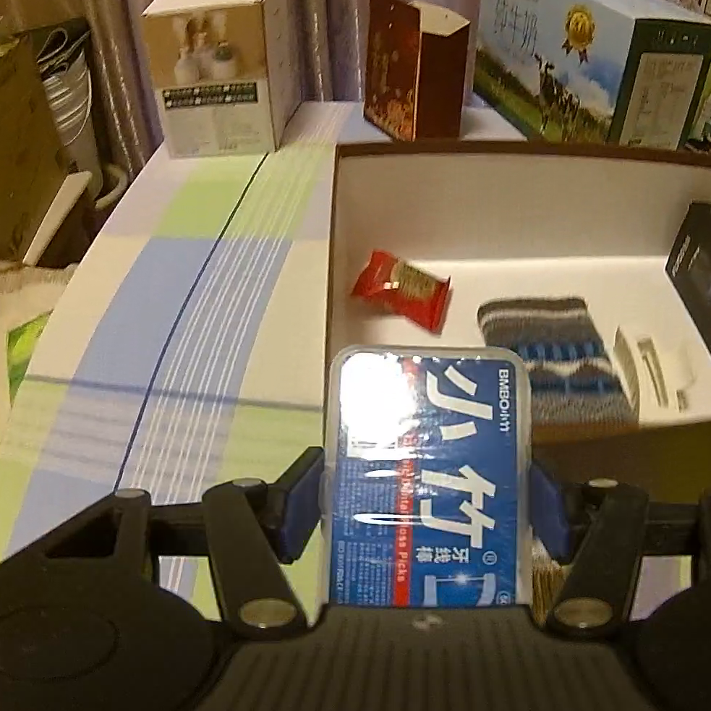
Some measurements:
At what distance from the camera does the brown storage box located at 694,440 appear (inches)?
Depth: 9.1 in.
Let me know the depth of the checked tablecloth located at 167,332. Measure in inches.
Roughly 15.4 in.
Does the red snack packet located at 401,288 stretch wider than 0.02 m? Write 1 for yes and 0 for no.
1
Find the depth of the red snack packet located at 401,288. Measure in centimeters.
It's 39.3 cm away.
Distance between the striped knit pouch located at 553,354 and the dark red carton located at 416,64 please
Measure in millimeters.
Best guess: 324 mm.
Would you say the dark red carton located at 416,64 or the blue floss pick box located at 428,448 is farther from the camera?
It's the dark red carton.
